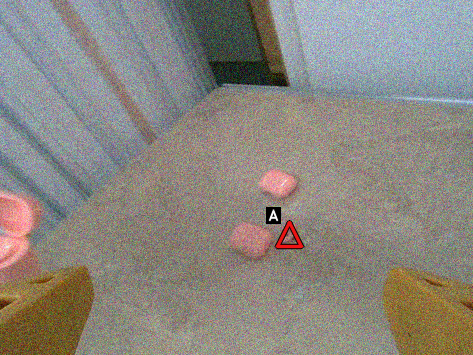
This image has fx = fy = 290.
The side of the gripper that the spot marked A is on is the right.
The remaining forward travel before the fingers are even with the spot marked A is 258 mm.
